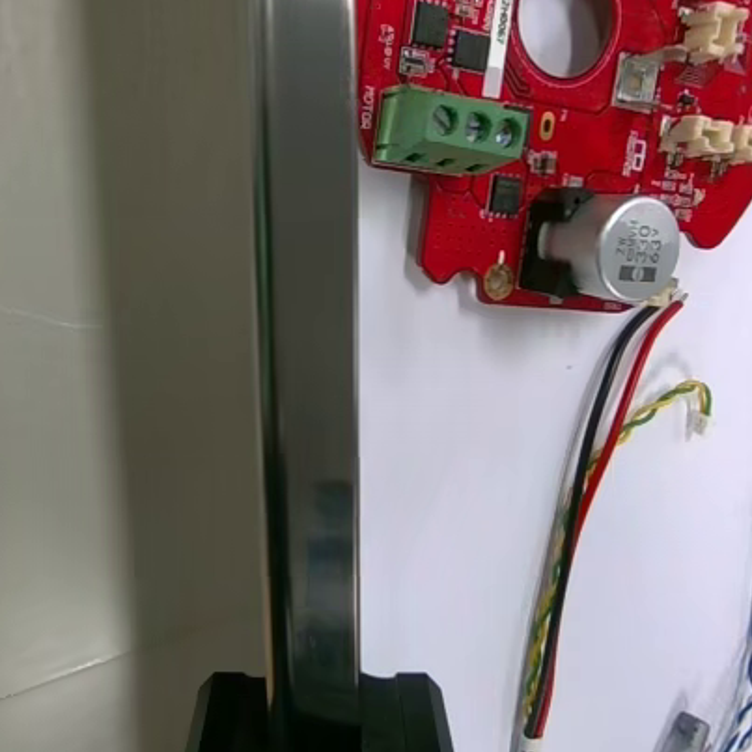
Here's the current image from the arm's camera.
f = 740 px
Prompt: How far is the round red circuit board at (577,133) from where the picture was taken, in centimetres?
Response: It's about 11.8 centimetres away.

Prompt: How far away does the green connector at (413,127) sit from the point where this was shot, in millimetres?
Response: About 102 millimetres.

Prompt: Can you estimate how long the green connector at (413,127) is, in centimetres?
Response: 2.1 centimetres end to end.

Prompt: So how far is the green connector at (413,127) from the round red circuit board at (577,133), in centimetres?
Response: 3.3 centimetres

